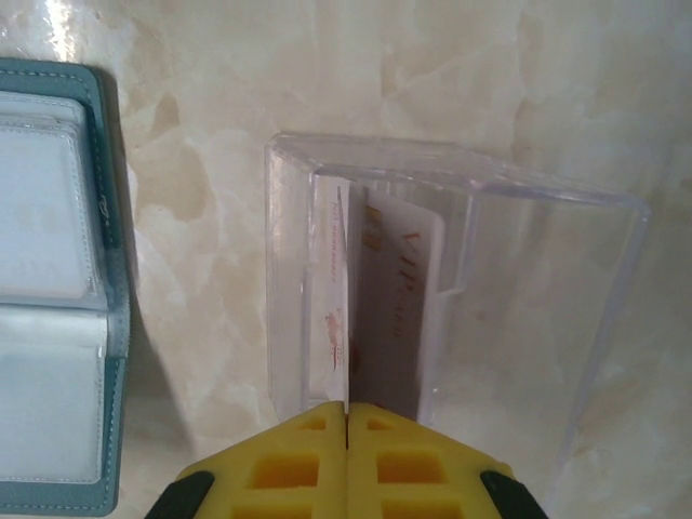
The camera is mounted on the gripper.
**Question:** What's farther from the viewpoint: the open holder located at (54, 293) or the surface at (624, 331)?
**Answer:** surface at (624, 331)

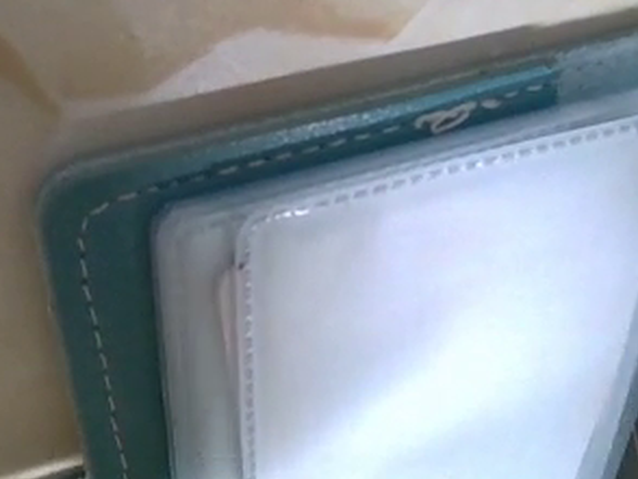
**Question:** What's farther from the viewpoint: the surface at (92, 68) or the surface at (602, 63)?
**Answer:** surface at (602, 63)

